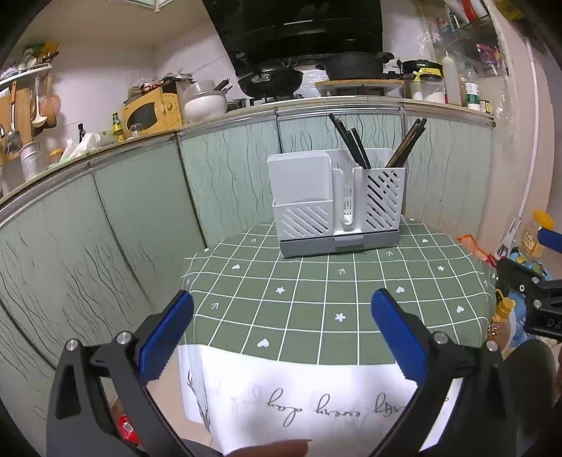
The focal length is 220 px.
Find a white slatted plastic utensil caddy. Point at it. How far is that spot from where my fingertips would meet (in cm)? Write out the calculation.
Where the fingertips would meet: at (280, 289), depth ≈ 13.1 cm
White slatted plastic utensil caddy: at (358, 213), depth ≈ 37.1 cm
Ahead = object depth - fingertip depth = 37.1 - 13.1 = 24.0 cm
Right of the fingertips ≈ 13.9 cm
Down from the fingertips ≈ -7.0 cm
Total distance = √(ahead² + right² + down²) = √(24.0² + 13.9² + (-7.0)²) = 28.6 cm
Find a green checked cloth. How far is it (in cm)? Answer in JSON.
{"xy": [305, 310], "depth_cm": 29.9}
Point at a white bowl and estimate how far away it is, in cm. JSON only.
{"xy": [209, 105], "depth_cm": 72.1}
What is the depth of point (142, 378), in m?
0.050
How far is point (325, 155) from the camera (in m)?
0.341
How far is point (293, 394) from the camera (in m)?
0.189
